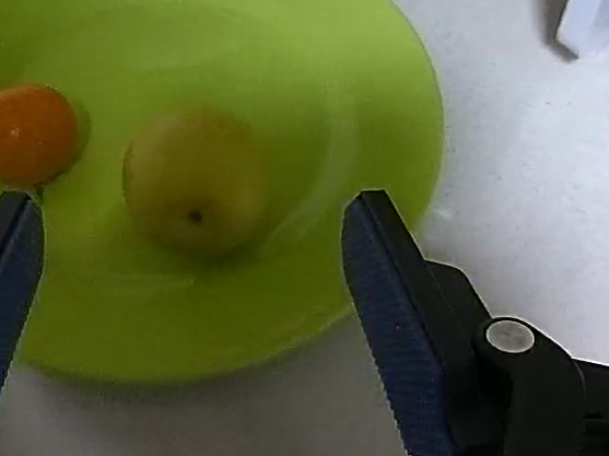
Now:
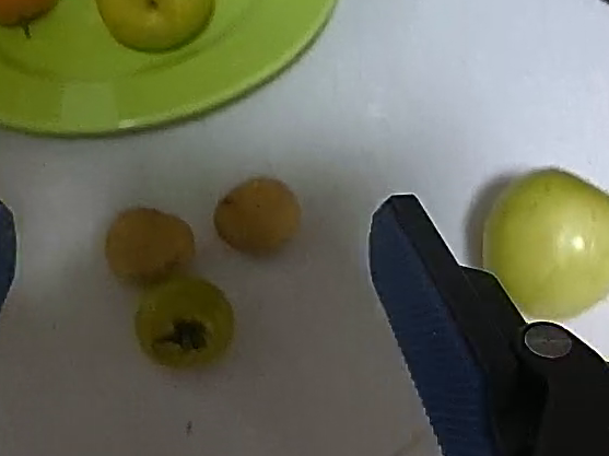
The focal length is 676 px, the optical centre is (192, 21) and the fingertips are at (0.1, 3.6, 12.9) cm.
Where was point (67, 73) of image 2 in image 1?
[86, 274]
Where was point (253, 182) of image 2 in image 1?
out of view
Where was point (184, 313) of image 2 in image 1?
out of view
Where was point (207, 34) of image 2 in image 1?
[262, 234]
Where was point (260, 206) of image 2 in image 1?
out of view
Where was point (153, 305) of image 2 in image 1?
out of view
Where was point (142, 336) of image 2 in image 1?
out of view
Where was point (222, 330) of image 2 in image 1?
out of view
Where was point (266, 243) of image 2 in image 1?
out of view
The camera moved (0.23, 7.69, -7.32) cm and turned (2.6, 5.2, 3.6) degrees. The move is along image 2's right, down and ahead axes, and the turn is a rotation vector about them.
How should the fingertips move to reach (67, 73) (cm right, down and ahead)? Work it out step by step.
In image 1: (86, 274)
Lens distortion: large, but it has little effect on this depth
Without the rotation = (86, 274) rotated by (-2.6, -5.2, -3.6) degrees = (37, 323)
Parallax in y = 323 - 73 = 250 px
Pixels from centre = 323 - 21 = 302 px
Depth = (focal length × move down - pixels from centre × move ahead) / parallax = (676 × 7.69 - 302 × (-7.32)) / 250 = (5198.44 - (-2210.64)) / 250 = 7409.08 / 250 = 29.6 cm
Right of the camera = (x - centre x) × depth / focal length = (67 - 192) × 29.6 / 676 = -5.5 cm
Down from the camera = (y - centre y) × depth / focal length = (73 - 21) × 29.6 / 676 = 2.3 cm
From the fingertips = (right, down, depth) - fingertips = (-5.5, 2.3, 29.6) - (0.1, 3.6, 12.9) = (-5.6, -1.3, 16.7) cm
Between the fingers? no
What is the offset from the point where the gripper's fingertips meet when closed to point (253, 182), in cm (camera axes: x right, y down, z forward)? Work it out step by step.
In image 1: out of view, so can't triangulate
Depth by eye ≈ 21.9 cm
Right of the camera = (x - centre x) × depth / focal length = (253 - 192) × 21.9 / 676 = 2.0 cm
Down from the camera = (y - centre y) × depth / focal length = (182 - 21) × 21.9 / 676 = 5.2 cm
From the fingertips = (right, down, depth) - fingertips = (2.0, 5.2, 21.9) - (0.1, 3.6, 12.9) = (1.9, 1.6, 9.0) cm
Between the fingers? no
